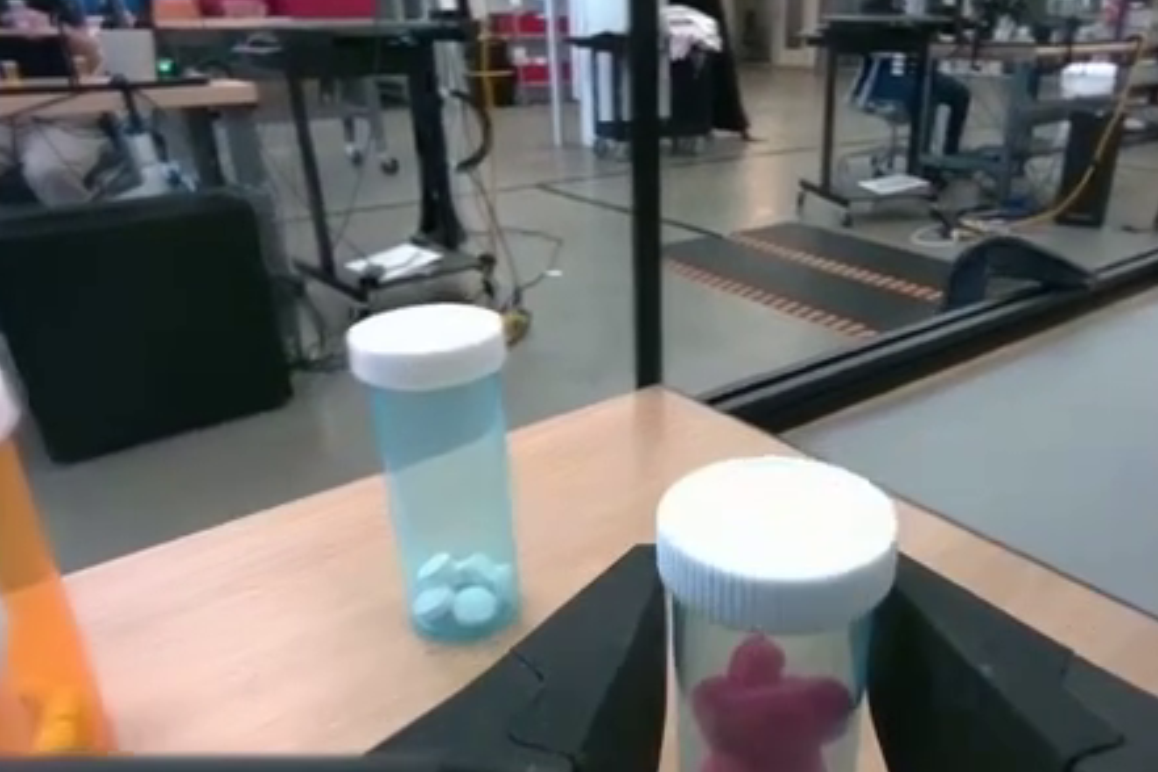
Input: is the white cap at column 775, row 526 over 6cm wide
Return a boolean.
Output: false
